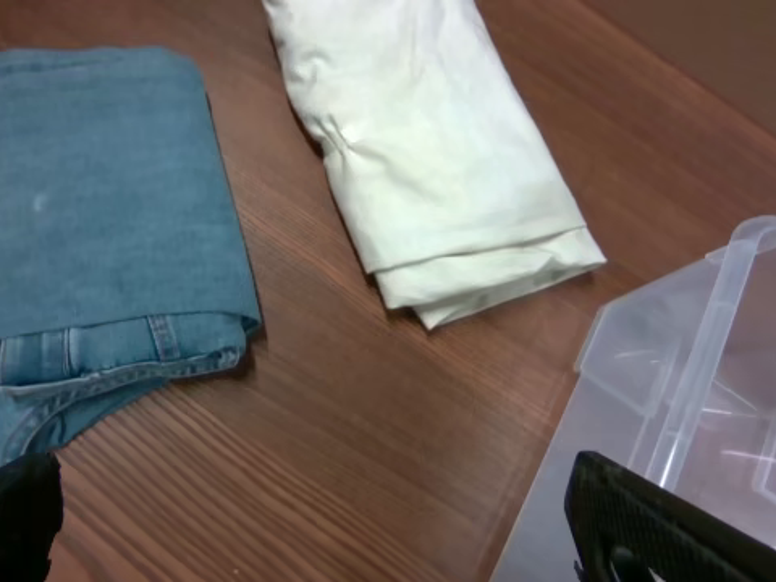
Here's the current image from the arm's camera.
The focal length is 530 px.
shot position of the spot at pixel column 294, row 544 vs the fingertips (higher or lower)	Lower
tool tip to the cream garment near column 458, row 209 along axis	28.8 centimetres
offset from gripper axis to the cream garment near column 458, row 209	9.9 centimetres right, 3.8 centimetres down
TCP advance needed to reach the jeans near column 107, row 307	20.0 centimetres
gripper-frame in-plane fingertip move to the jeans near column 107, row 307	12.3 centimetres left, 7.1 centimetres down
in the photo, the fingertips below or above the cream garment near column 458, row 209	Below
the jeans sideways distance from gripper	12.3 centimetres left
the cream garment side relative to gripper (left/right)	Right
